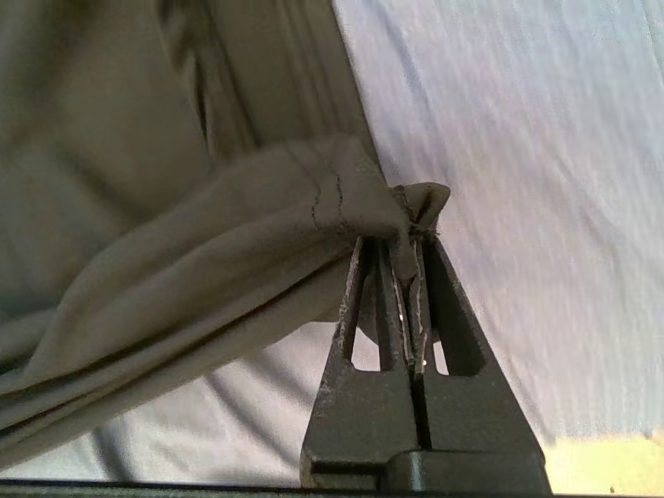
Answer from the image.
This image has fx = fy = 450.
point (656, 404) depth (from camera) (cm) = 17.7
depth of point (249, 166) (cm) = 16.3
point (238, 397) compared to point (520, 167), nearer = point (520, 167)
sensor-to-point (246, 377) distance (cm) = 19.9
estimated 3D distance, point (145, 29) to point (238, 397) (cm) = 15.2
